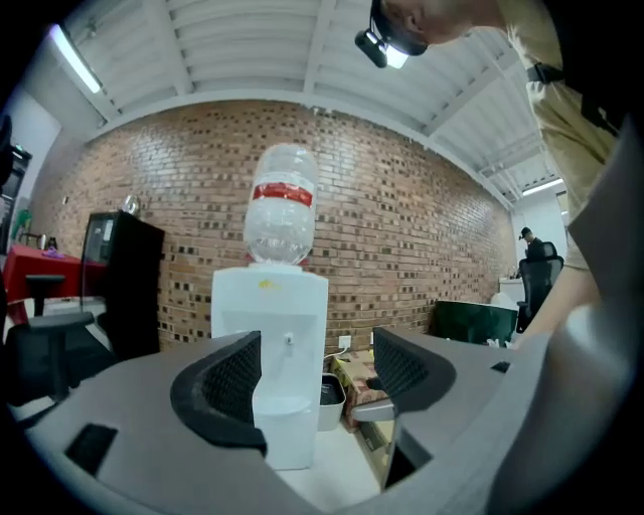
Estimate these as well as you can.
| measured depth of the point at column 200, row 296 | 80.4 centimetres |
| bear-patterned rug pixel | not found |
| distance the point at column 192, row 268 to the point at column 460, row 278 | 246.9 centimetres |
